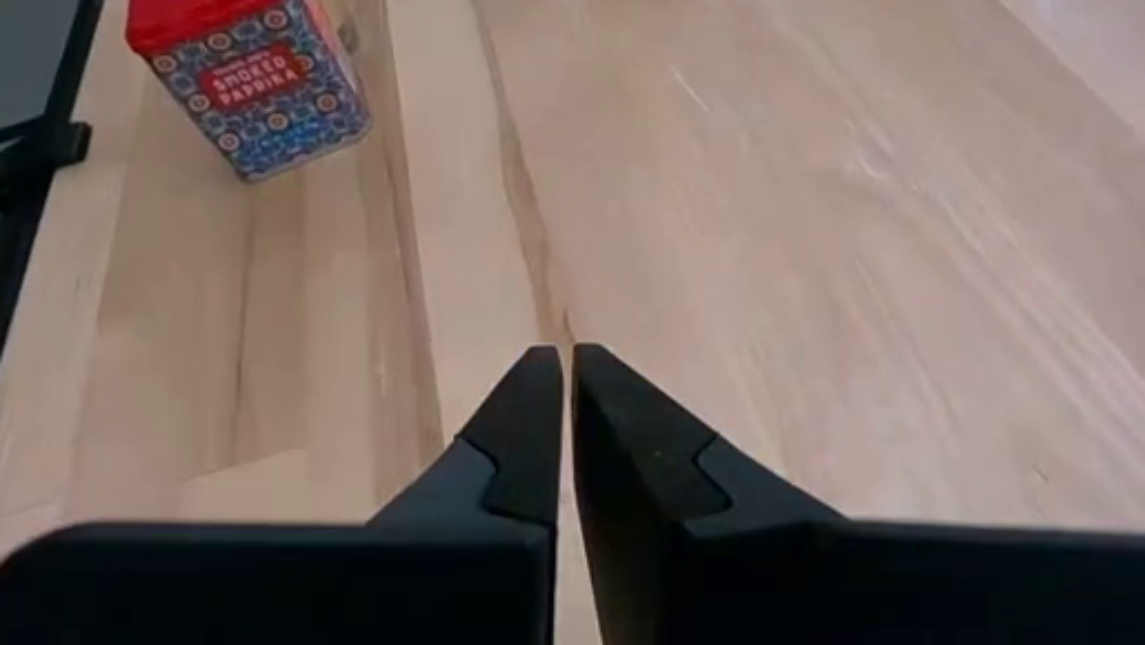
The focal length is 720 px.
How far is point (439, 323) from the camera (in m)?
0.252
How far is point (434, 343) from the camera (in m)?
0.248
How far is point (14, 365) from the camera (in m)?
0.294
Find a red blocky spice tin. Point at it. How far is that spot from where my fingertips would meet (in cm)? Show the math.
Where the fingertips would meet: at (566, 371), depth ≈ 10.9 cm
Red blocky spice tin: at (230, 32), depth ≈ 26.3 cm
Forward = object depth - fingertip depth = 26.3 - 10.9 = 15.4 cm
Right of the fingertips ≈ -10.8 cm
Down from the fingertips ≈ -9.7 cm
Straight-line distance = √(forward² + right² + down²) = √(15.4² + (-10.8)² + (-9.7)²) = 21.2 cm
